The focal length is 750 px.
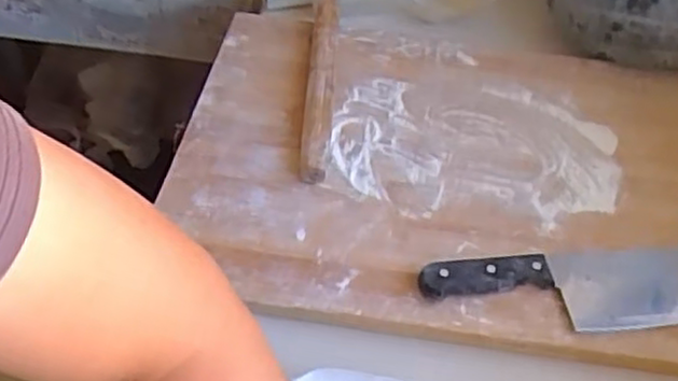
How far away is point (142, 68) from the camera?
1.174 m

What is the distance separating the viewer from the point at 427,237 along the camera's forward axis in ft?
2.167

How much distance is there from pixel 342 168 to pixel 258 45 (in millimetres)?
196

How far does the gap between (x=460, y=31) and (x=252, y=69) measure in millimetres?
250

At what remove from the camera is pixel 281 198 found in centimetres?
68.6

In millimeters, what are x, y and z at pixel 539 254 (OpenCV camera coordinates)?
(172, 55, 639)

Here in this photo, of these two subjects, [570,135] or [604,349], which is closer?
[604,349]

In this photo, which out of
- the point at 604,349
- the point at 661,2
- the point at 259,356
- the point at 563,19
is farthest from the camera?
the point at 563,19

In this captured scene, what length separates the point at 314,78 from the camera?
29.26 inches

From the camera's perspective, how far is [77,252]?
0.291 m

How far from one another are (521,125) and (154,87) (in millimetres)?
650

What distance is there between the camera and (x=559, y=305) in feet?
2.039

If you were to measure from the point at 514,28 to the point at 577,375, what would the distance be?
415 mm

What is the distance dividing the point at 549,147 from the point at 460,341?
232 mm

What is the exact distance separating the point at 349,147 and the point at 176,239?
39.8 cm

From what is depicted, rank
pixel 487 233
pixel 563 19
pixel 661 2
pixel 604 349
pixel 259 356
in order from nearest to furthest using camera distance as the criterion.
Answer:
1. pixel 259 356
2. pixel 604 349
3. pixel 487 233
4. pixel 661 2
5. pixel 563 19

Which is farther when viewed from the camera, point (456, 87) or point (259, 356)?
point (456, 87)

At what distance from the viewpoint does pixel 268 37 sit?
0.826 m

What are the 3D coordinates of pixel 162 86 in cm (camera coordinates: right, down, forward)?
(-27.6, -16.3, 118.5)

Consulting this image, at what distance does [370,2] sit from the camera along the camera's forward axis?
0.890 meters

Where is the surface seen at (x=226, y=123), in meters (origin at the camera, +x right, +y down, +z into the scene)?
(-0.110, -0.066, 0.741)

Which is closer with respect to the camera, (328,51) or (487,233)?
(487,233)

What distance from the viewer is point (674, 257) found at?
0.653 metres
